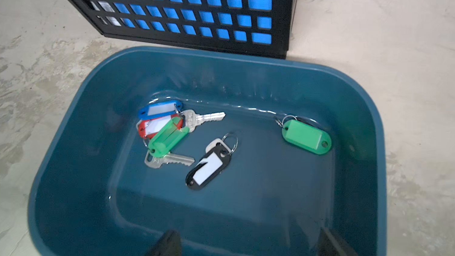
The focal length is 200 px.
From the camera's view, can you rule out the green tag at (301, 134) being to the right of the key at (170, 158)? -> No
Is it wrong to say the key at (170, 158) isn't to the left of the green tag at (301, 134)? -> Yes
